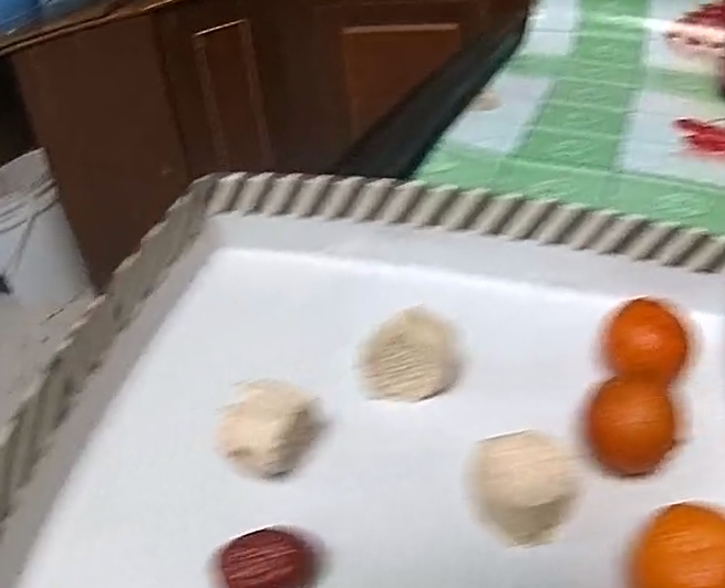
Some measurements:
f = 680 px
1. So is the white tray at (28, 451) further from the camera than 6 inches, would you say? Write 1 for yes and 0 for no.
1
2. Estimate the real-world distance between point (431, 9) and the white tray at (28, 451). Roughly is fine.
48 inches
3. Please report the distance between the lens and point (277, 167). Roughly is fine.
60 inches
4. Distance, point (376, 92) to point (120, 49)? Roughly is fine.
21 inches
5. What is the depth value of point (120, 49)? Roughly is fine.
50 inches
